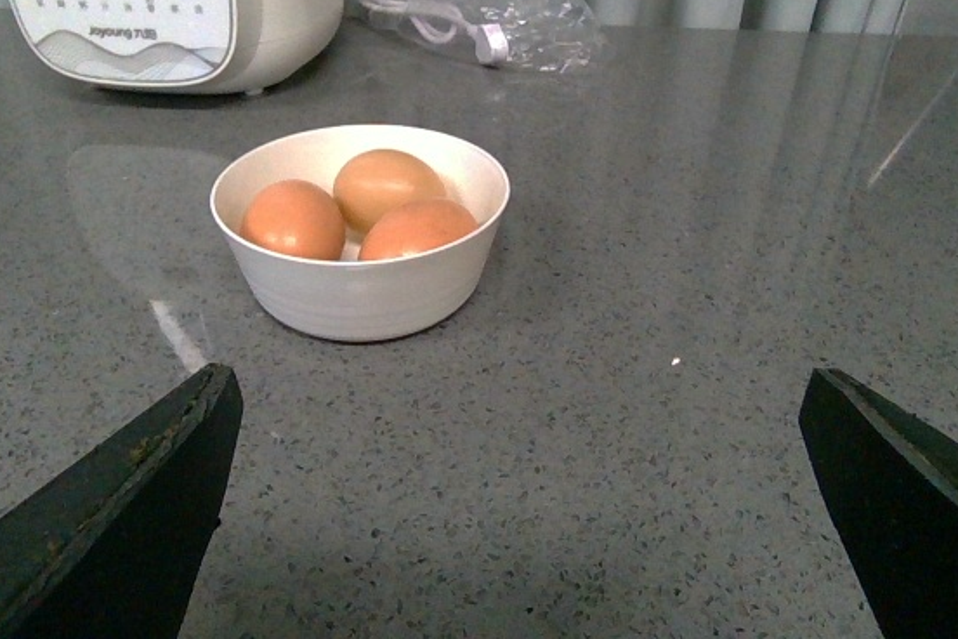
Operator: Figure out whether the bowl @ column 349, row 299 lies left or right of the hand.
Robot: left
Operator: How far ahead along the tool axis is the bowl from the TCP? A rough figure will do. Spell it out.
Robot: twelve centimetres
